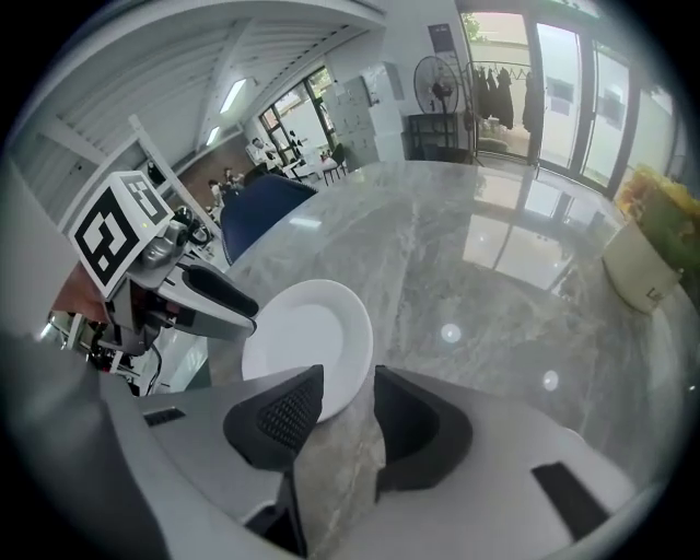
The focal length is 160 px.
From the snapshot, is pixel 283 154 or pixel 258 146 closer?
pixel 258 146

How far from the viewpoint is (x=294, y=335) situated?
172mm

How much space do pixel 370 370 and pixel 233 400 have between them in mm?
110

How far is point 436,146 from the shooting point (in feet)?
6.323

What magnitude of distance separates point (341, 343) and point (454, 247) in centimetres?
17.3

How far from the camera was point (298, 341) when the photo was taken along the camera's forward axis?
0.165 m

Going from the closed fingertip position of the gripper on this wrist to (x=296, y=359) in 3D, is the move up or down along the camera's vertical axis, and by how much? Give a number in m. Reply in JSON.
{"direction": "down", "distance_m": 0.024}

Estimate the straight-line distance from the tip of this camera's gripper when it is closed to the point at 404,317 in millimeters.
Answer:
77

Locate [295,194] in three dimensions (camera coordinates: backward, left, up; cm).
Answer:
(-59.2, 22.1, 36.0)

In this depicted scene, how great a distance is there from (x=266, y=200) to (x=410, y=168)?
1.680 ft

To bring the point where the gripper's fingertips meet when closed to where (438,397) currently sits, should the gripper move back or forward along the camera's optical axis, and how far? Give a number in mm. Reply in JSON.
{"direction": "back", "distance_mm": 47}

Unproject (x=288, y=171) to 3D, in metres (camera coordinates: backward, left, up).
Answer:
(-3.178, 1.432, 2.572)

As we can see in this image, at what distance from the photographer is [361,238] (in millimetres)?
243

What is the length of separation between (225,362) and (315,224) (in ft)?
0.937

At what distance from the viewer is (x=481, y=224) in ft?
0.612

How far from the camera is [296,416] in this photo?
0.246ft

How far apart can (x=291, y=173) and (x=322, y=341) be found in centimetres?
448.7

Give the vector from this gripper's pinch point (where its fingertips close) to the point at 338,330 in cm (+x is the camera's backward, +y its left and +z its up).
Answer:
(-5.2, 0.5, 0.6)

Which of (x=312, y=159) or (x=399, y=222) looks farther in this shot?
(x=312, y=159)

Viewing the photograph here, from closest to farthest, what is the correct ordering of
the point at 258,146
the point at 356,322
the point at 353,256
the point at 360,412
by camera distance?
1. the point at 360,412
2. the point at 356,322
3. the point at 353,256
4. the point at 258,146

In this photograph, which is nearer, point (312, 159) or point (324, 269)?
point (324, 269)

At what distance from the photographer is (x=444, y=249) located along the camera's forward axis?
18.3 cm

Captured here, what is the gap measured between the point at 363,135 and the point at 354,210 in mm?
3168

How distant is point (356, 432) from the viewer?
0.106 metres

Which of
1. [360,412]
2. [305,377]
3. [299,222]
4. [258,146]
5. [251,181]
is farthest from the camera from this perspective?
[258,146]

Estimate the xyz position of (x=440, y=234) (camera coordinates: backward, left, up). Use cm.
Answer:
(-19.9, -12.0, 6.6)

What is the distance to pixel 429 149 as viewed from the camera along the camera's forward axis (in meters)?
2.005
